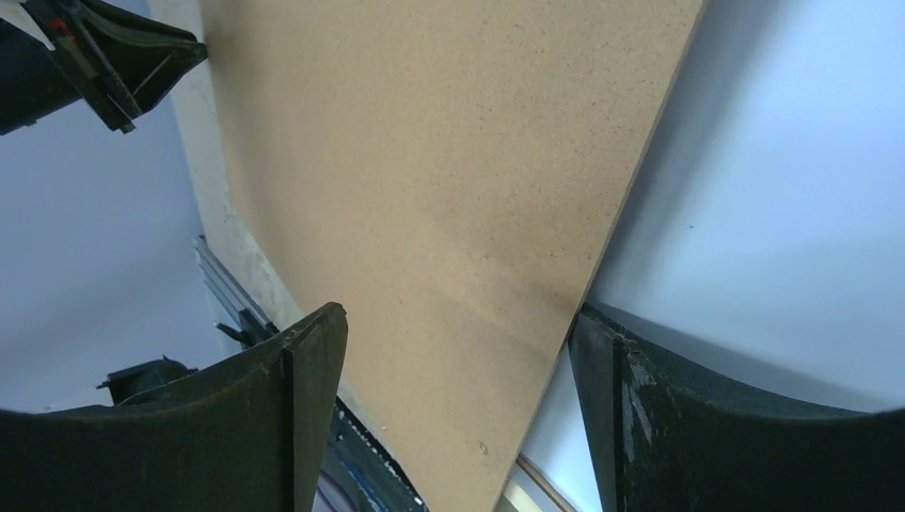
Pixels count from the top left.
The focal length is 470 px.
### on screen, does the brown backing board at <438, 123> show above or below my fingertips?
above

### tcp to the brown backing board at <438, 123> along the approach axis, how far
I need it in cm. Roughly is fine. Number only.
7

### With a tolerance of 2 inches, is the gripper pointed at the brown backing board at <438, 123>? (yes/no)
yes

